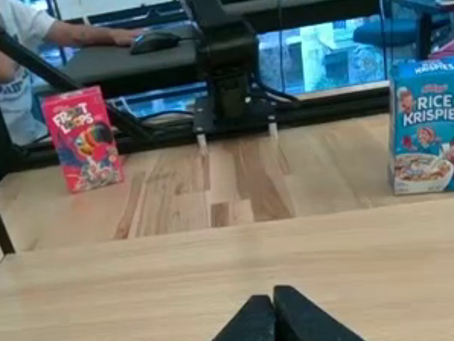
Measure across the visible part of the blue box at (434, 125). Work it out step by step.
Physical size ≈ 12.9 cm
Endpoints: (434, 60), (434, 191)
Size in the image = 191 − 60 = 131 px
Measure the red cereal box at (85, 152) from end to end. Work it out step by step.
Physical size ≈ 12.2 cm
Endpoints: (70, 93), (94, 187)
Size in the image = √((94 − 70)² + (187 − 93)²) = 97 px
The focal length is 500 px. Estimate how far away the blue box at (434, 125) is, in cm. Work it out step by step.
Depth = focal length × physical size / size in the image = 500 × 12.9 / 131 = 49.2 cm
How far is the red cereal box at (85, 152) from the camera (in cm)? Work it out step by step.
Depth = focal length × physical size / size in the image = 500 × 12.2 / 97 = 62.9 cm
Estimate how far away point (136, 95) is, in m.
1.078
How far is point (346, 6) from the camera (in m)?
1.098
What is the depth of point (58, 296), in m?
0.355
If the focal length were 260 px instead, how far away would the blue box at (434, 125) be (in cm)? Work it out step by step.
Depth = focal length × physical size / size in the image = 260 × 12.9 / 131 = 25.6 cm
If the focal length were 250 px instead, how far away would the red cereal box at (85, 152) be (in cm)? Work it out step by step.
Depth = focal length × physical size / size in the image = 250 × 12.2 / 97 = 31.4 cm
